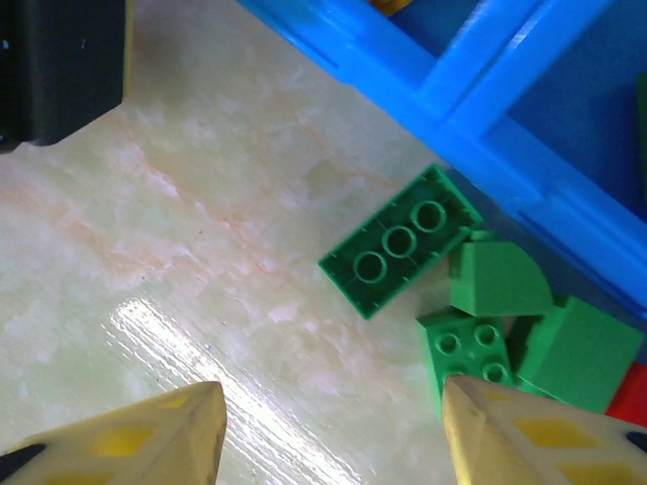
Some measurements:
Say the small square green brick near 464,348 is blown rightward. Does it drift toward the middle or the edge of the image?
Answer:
the edge
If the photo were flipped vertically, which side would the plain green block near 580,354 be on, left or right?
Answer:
right
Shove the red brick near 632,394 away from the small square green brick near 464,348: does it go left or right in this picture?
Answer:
right
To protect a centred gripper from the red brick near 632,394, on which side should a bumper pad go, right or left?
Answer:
right
